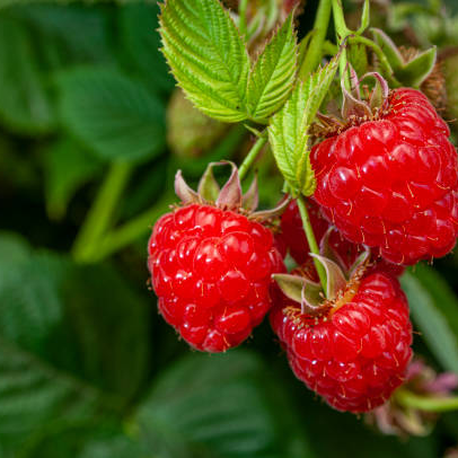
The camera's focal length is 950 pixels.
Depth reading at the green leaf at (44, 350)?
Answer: 0.242 m from the camera.
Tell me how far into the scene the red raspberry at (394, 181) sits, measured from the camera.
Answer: 0.133 m, roughly.
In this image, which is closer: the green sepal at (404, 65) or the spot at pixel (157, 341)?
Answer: Pretty sure it's the green sepal at (404, 65).
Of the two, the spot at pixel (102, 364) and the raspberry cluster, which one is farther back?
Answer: The spot at pixel (102, 364) sits farther back.
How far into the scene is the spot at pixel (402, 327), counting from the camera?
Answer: Around 0.143 m.
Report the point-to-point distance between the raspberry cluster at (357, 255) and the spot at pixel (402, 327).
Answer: My estimate is 0.013 m.
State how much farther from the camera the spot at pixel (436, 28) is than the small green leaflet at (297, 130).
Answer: Roughly 0.062 m farther from the camera.
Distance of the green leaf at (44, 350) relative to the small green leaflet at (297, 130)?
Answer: The distance is about 0.130 m.
